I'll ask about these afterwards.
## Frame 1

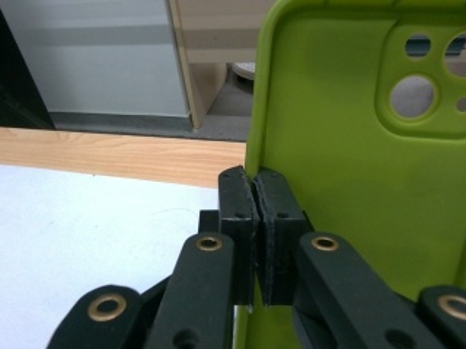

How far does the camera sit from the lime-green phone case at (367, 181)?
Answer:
10.6 centimeters.
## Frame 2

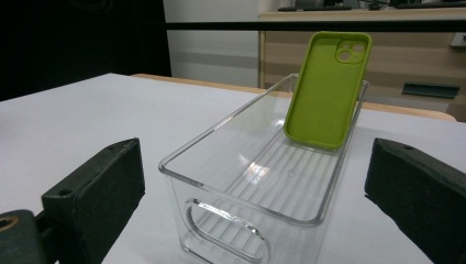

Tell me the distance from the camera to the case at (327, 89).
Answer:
30.4 centimeters.
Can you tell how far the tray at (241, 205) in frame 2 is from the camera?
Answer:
Around 11.8 centimeters.
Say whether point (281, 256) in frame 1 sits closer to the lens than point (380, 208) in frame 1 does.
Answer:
yes
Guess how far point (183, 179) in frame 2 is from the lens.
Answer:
Approximately 13.7 centimeters.
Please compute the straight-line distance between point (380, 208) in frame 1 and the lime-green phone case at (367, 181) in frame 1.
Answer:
~1.1 centimeters
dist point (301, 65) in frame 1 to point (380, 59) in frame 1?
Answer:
Roughly 2.3 centimeters.
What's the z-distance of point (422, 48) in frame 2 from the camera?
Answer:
112.1 centimeters.
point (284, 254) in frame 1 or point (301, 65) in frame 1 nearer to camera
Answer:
point (284, 254) in frame 1
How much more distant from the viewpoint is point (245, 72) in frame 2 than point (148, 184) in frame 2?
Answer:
Point (245, 72) in frame 2 is farther by 137.1 centimeters.
